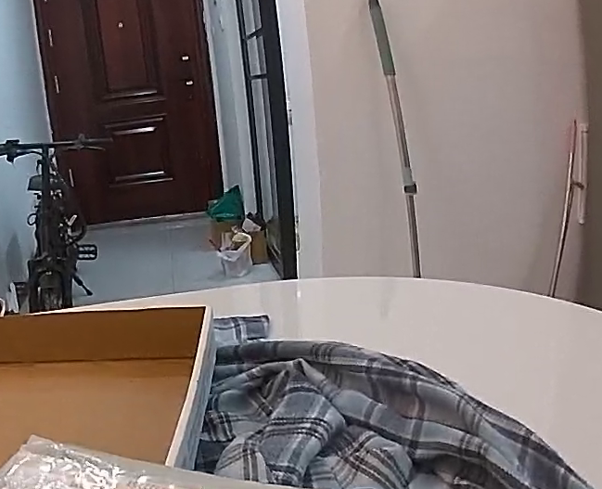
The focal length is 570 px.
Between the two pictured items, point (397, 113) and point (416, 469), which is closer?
point (416, 469)

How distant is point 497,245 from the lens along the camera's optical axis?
174.4 centimetres

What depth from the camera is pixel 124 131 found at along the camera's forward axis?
3995 mm

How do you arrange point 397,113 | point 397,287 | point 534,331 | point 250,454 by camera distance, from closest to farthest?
1. point 250,454
2. point 534,331
3. point 397,287
4. point 397,113

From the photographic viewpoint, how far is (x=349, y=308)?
521 mm

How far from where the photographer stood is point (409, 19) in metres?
1.528

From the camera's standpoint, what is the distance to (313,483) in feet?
0.833

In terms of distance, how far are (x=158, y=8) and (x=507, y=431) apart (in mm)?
4157

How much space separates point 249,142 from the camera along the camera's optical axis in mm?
3284

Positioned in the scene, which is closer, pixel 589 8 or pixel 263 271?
pixel 589 8

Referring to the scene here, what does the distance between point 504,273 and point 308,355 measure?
1559 mm

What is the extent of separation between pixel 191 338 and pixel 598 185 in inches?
67.53

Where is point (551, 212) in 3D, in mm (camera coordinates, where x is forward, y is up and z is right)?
(1771, 135, 837)

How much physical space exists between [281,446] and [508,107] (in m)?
1.626

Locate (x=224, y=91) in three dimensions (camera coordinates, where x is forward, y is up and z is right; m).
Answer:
(3.737, 1.038, -0.478)

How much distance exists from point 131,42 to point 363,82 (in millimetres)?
2874

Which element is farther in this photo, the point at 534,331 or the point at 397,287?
the point at 397,287

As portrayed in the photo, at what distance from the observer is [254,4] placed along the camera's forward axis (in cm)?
258.5

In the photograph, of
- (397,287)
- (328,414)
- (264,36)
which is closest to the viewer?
(328,414)

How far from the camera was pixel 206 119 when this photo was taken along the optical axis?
4.121m

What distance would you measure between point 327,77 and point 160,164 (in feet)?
9.262

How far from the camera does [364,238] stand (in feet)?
5.370

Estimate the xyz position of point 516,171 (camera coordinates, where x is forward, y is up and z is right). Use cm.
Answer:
(170.5, 24.7, 68.3)
